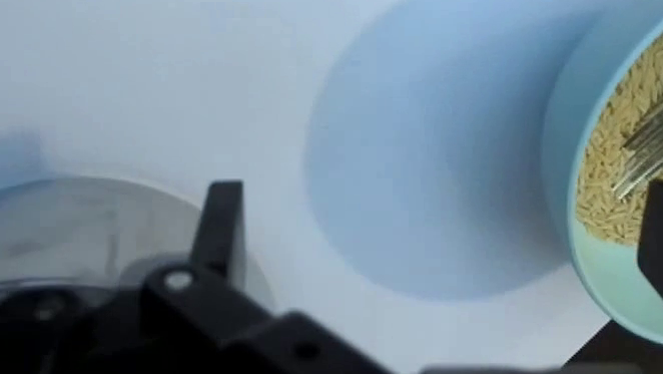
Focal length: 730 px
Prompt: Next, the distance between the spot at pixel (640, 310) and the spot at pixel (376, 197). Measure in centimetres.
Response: 10.9 cm

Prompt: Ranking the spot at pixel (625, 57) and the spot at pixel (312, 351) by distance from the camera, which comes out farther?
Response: The spot at pixel (625, 57)

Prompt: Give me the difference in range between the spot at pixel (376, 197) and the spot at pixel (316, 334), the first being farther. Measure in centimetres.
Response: 21.6 cm

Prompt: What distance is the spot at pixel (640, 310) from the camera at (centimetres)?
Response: 28.5 cm

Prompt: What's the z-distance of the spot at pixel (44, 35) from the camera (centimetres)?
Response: 26.1 cm

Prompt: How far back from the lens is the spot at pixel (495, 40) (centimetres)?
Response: 29.6 cm

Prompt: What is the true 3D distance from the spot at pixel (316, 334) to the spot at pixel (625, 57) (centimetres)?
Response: 17.3 cm

